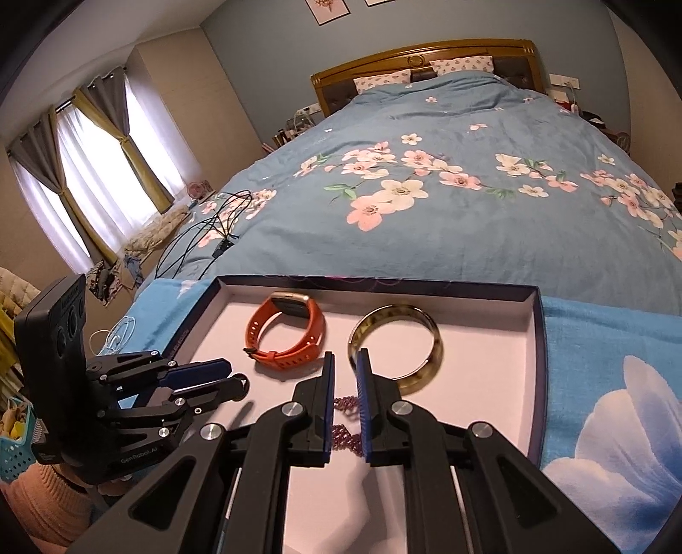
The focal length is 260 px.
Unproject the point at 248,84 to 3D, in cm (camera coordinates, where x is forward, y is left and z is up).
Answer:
(189.0, 96.0, 214.8)

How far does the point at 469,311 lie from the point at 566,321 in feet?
0.239

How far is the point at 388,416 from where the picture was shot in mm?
77

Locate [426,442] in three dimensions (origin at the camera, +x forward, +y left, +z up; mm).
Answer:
(62, -23, -41)

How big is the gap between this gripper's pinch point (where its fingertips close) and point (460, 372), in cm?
7.2

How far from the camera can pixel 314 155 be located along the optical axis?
0.780 m

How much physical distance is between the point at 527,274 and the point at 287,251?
0.371 meters

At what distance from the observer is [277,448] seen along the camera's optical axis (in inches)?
2.42

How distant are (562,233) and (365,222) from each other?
0.307m

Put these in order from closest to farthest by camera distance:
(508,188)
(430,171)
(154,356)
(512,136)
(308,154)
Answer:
(154,356), (508,188), (430,171), (512,136), (308,154)

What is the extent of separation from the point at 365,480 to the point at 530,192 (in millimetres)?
494

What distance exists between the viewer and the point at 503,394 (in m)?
0.122

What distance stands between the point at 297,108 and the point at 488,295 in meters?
2.616

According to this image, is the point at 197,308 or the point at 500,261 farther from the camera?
the point at 500,261

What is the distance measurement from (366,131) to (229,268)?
0.641 m

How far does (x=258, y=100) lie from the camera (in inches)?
79.85

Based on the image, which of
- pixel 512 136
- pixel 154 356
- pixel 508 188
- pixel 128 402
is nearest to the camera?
pixel 154 356

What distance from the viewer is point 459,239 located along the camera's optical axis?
31.5cm

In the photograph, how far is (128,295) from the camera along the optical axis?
154.3 cm

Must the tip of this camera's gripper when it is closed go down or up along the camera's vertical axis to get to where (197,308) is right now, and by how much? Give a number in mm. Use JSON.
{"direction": "up", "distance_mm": 23}

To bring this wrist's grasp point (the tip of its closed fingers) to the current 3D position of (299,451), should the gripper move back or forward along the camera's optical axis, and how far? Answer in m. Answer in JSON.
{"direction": "back", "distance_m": 0.063}

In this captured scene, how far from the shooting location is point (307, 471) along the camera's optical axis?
0.433 ft

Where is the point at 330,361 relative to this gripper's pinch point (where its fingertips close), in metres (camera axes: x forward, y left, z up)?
(-0.015, 0.006, 0.007)

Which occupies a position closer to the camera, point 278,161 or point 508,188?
point 508,188

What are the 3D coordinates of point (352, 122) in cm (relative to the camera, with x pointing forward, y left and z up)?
(114.6, -5.1, 89.8)

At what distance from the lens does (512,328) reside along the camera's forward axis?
143 mm

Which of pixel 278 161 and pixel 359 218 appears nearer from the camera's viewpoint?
pixel 359 218
